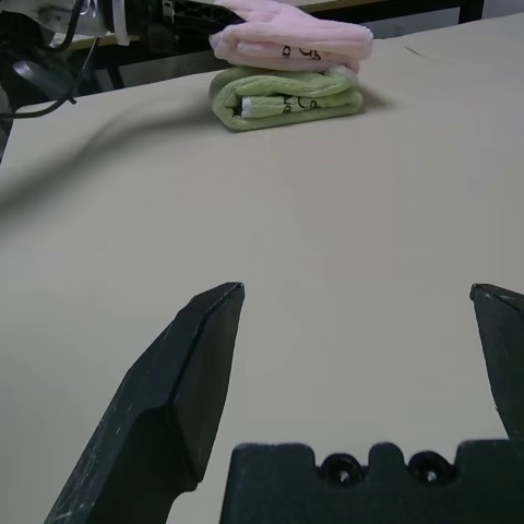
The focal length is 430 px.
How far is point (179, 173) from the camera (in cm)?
42.1
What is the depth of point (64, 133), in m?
0.514
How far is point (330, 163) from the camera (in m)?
0.415
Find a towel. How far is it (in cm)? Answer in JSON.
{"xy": [252, 98], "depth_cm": 48.1}
